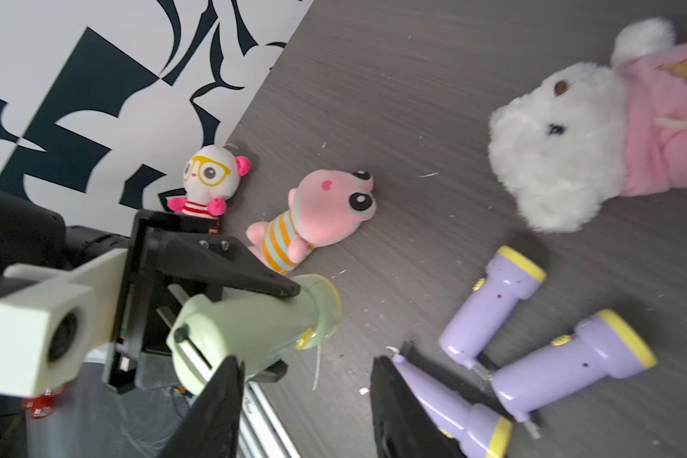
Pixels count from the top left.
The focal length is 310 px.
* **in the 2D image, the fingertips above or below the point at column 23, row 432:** above
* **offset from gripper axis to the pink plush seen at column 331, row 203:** 20 mm to the right; 103 mm down
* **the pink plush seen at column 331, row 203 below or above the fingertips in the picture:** above
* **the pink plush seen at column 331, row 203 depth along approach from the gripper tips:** 289 mm
